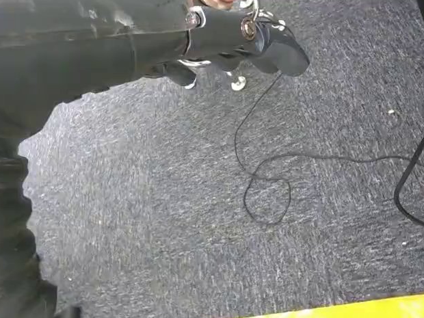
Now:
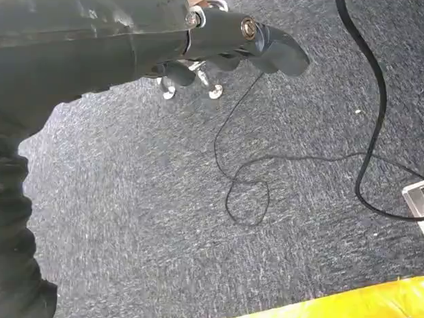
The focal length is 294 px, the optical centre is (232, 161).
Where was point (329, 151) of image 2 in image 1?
[358, 152]
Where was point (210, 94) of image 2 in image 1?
[233, 85]
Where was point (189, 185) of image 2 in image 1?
[206, 178]
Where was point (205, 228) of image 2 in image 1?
[221, 223]
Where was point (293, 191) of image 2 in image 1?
[316, 191]
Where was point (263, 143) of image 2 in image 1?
[286, 139]
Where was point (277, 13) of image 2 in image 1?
[307, 4]
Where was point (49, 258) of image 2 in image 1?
[62, 242]
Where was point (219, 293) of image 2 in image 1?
[232, 290]
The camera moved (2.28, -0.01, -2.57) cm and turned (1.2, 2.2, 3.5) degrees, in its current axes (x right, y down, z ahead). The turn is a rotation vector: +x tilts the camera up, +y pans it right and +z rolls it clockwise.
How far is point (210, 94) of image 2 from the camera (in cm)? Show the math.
In image 1: (233, 85)
Lens distortion: small
Corrected for the turn = (233, 85) rotated by (-1.2, -2.2, -3.5) degrees = (217, 92)
Shift in x = 217 − 210 = 7 px, too small to triangulate
Depth ≈ 89.5 cm
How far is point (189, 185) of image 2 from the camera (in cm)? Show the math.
In image 1: (206, 178)
Lens distortion: small
Corrected for the turn = (206, 178) rotated by (-1.2, -2.2, -3.5) degrees = (196, 186)
Shift in x = 196 − 189 = 7 px, too small to triangulate
Depth ≈ 80.3 cm
